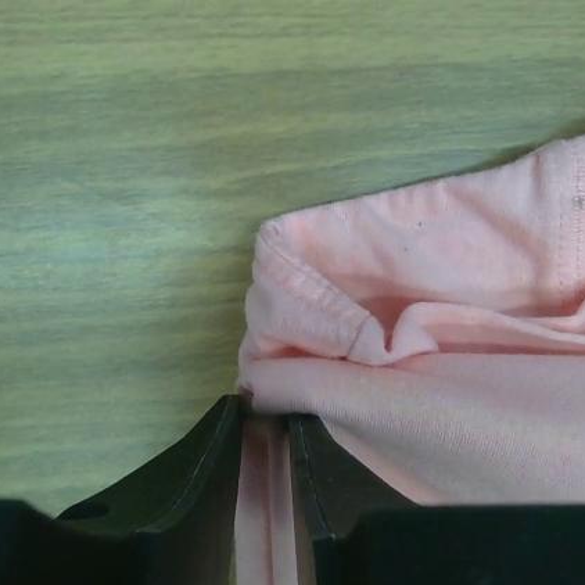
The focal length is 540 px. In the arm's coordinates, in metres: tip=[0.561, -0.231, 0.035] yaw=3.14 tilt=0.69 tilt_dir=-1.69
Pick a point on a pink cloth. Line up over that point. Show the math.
Pink cloth: pixel (502, 333)
Going straight down, the gripper lands at: (262, 405)
Gap right in the image ≈ 0.068 m
Gap up in the image ≈ 0.019 m
Image right, in the arm's axes = (cos(yaw), sin(yaw)) = (cos(3.14), sin(3.14)) = (-1.000, 0.002)
Image up, in the arm's axes = (-sin(yaw), cos(yaw)) = (-0.002, -1.000)
Move = gap right · image right + gap up · image up = 0.068 · (-1.000, 0.002) + 0.019 · (-0.002, -1.000) = (-0.068, -0.019) m
Goal = tip + move = (0.561, -0.231) + (-0.068, -0.019) = (0.493, -0.250) m
Length of the move = √((-0.068)² + (-0.019)²) = 0.071 m
Already lined up (within 0.02 m)? 0.071 ≥ 0.02, so no
